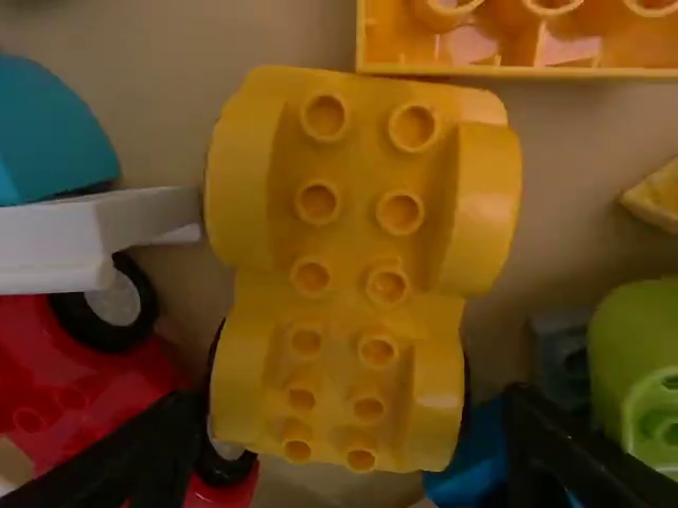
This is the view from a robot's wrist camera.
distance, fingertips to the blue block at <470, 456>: 0.04 m
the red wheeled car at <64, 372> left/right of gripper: left
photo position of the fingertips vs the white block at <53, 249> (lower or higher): lower
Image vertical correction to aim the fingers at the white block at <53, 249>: up
